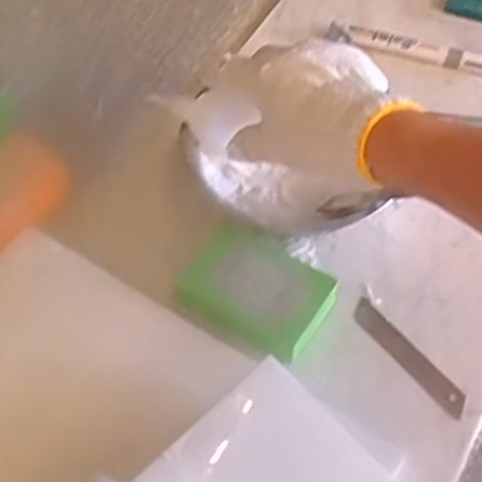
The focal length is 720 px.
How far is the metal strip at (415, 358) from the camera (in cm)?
48.4
